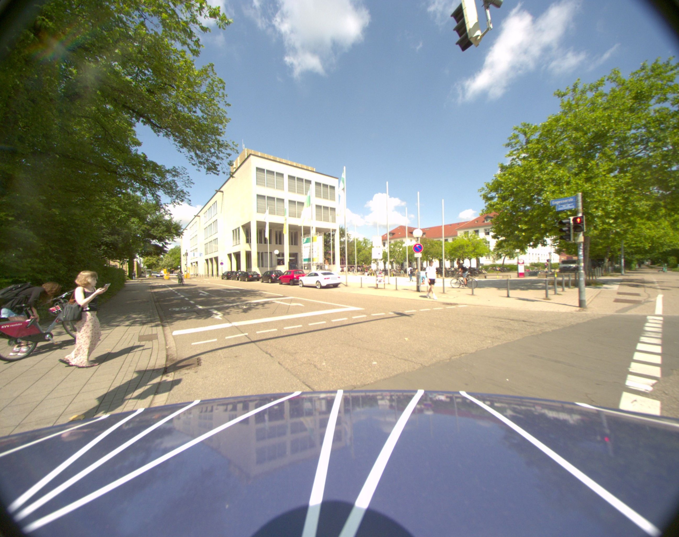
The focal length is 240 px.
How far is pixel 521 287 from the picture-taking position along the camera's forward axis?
572 inches

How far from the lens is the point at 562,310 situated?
8.11 metres

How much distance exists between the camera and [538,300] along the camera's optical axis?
9.79 meters

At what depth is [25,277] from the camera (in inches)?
277

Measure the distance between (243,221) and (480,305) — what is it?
38.1 meters

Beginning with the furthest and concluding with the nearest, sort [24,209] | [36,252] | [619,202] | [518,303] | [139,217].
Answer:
[139,217] → [619,202] → [518,303] → [36,252] → [24,209]

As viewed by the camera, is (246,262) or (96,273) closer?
(96,273)

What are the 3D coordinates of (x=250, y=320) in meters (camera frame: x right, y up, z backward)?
(-3.04, -1.65, -8.06)

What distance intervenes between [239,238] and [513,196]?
4087 cm

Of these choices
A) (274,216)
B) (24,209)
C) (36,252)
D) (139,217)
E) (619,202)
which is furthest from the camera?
(274,216)

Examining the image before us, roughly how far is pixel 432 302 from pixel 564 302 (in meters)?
4.82

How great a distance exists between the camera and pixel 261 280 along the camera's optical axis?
3489cm

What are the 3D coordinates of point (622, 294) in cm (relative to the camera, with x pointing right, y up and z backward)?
(1255, -102, -1062)

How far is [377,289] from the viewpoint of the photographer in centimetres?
1640

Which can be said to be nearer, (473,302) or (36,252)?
(36,252)

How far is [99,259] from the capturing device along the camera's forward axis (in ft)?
42.5

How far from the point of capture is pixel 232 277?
1504 inches

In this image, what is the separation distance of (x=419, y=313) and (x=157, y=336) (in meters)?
7.90

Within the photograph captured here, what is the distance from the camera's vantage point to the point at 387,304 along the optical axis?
1018cm

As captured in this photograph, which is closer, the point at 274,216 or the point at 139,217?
the point at 139,217

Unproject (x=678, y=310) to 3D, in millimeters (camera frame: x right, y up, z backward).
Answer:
(10726, -1235, -7568)

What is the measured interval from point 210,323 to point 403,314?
6351 mm

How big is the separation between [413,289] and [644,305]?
977cm
